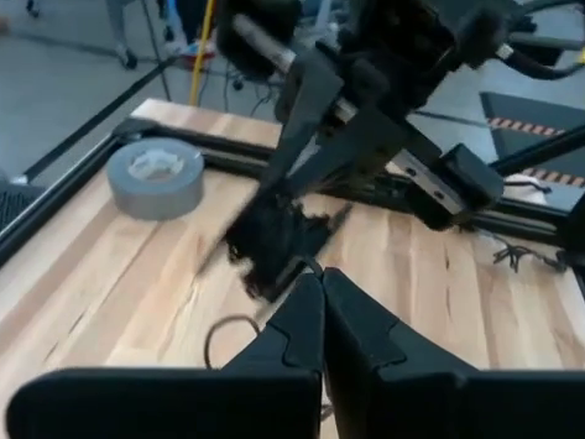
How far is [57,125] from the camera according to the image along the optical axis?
1.990 metres

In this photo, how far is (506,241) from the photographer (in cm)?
59.9

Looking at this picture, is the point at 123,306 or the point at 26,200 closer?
the point at 123,306

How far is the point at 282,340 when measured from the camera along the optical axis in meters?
0.066

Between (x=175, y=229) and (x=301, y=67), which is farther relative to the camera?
(x=175, y=229)

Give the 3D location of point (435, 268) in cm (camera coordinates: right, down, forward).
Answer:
(19.4, 6.7, 54.8)

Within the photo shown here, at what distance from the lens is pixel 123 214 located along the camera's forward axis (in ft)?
1.818

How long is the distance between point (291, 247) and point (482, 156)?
7.551ft

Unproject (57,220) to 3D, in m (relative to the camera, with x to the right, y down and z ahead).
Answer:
(-0.320, 0.002, 0.531)

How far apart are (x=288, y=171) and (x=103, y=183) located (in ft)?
1.615

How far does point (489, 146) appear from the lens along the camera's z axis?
2.297 m

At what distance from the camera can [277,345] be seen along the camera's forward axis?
0.065 m

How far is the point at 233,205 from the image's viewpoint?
0.595 meters

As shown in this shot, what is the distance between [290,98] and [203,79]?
2523 millimetres

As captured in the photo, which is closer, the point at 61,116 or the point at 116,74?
the point at 61,116

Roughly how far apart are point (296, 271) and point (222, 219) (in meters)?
0.406

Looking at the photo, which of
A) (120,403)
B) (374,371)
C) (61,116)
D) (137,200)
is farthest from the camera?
(61,116)

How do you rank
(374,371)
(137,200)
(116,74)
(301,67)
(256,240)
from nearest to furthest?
(374,371) → (256,240) → (301,67) → (137,200) → (116,74)

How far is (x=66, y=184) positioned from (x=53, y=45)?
2708 millimetres

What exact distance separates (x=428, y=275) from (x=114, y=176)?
445 mm

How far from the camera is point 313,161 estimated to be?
7.88 inches

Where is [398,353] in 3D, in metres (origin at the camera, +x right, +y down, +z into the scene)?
(0.017, 0.021, 0.063)

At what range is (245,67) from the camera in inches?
9.79
